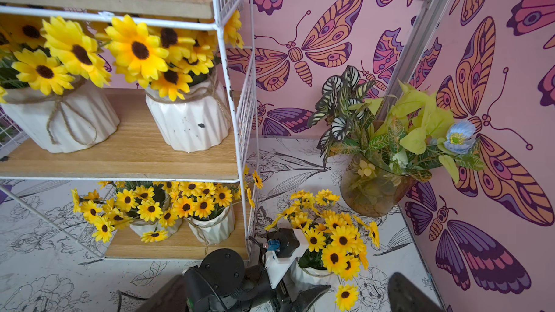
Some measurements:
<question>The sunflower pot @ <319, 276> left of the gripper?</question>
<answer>no</answer>
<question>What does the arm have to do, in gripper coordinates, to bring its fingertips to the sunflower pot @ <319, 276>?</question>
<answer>0.052 m to the right; 0.220 m down; 0.174 m forward.</answer>
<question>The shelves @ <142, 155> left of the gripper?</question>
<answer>yes</answer>
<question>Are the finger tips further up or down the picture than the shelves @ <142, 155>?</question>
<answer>Down.</answer>
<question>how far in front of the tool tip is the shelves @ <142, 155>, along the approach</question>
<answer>Approx. 0.178 m.</answer>
